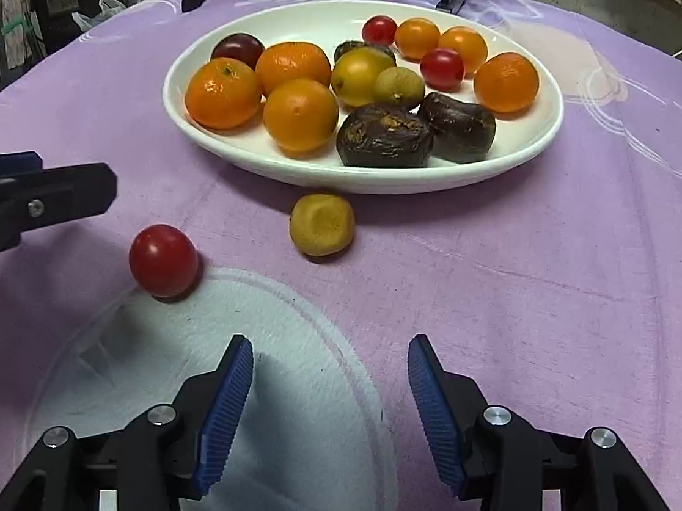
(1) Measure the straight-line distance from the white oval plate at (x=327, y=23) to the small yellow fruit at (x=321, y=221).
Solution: 23.9 cm.
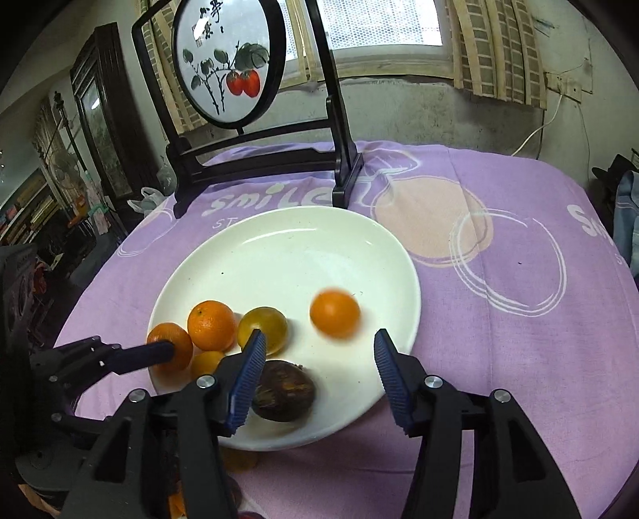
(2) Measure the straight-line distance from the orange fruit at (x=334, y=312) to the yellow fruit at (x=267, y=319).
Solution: 4.9 cm.
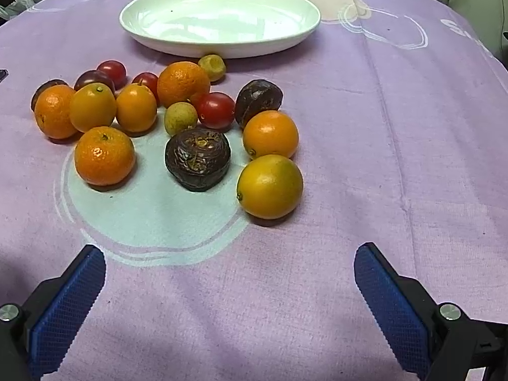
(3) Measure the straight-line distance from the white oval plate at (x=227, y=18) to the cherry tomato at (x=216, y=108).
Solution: 23.1 cm.
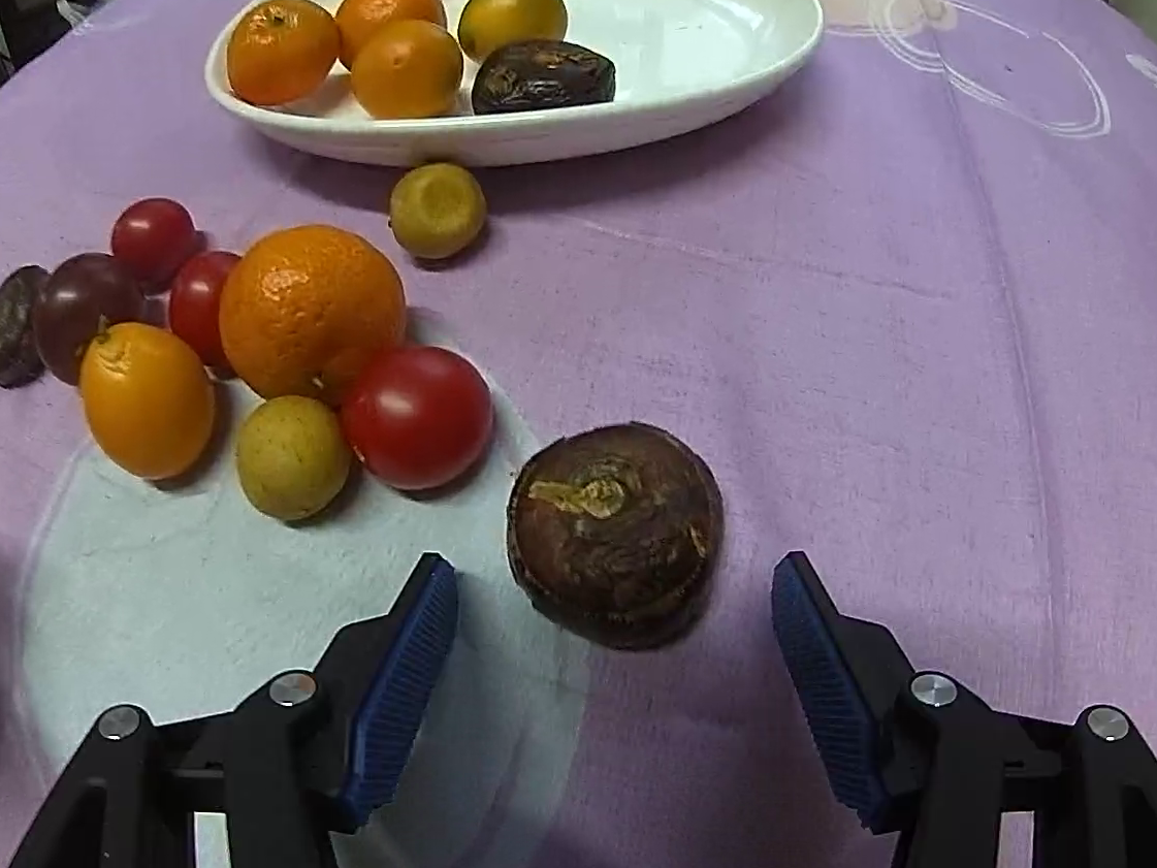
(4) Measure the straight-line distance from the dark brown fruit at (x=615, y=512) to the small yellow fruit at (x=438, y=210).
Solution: 9.4 cm.
